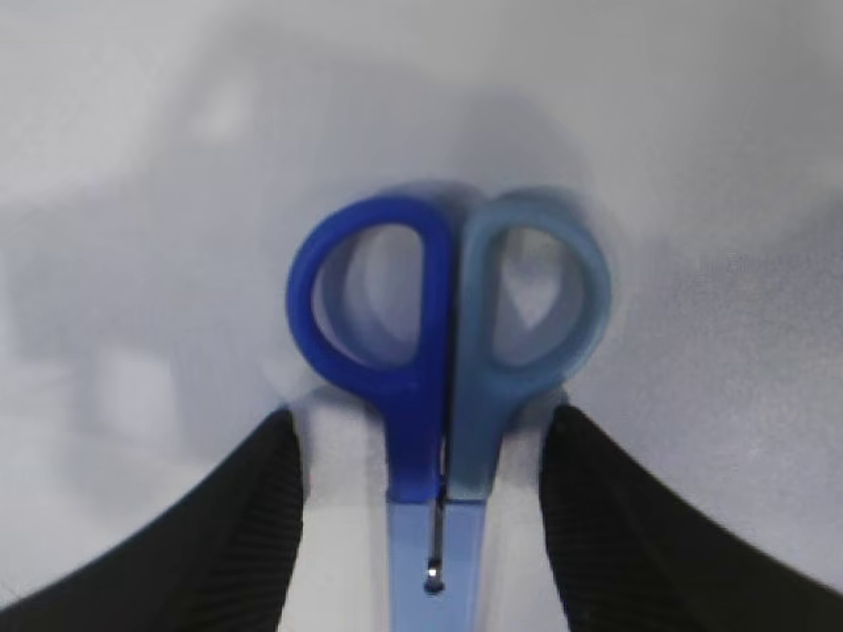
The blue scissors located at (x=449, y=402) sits 12 millimetres from the gripper's fingertips.
